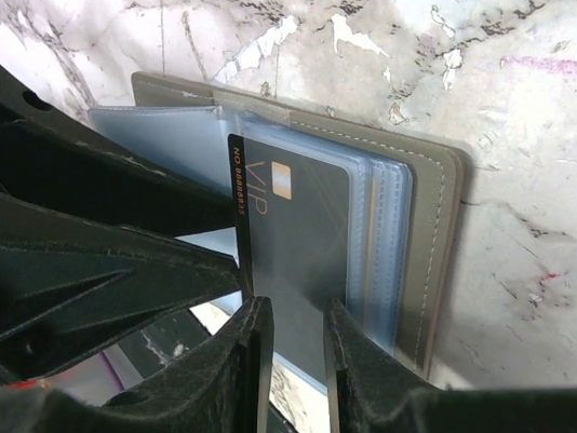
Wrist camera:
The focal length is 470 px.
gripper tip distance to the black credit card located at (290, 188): 3.7 centimeters
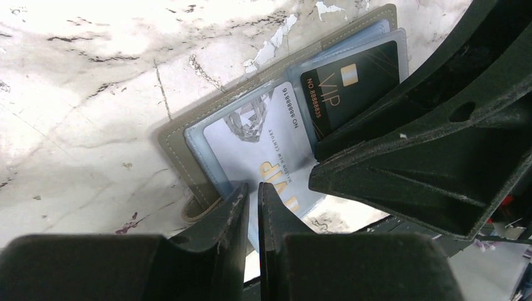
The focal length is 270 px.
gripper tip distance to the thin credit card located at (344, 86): 7.8 centimeters
